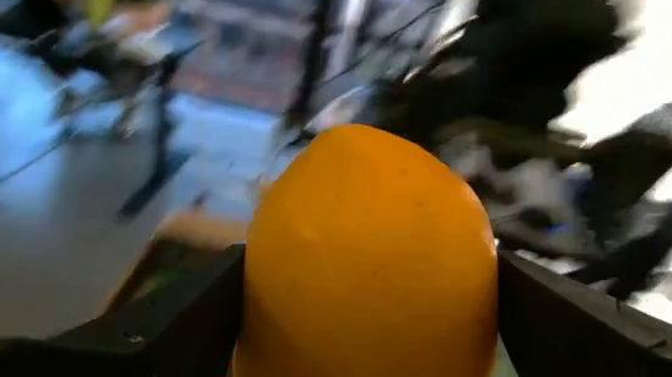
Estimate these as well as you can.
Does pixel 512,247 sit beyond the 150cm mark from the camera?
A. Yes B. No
B. No
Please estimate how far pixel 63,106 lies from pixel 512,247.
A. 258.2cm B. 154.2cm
A. 258.2cm
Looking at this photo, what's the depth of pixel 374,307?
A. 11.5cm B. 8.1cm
B. 8.1cm
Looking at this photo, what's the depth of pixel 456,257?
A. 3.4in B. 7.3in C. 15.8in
A. 3.4in
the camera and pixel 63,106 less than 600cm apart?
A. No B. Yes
B. Yes
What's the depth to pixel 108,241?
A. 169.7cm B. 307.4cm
A. 169.7cm
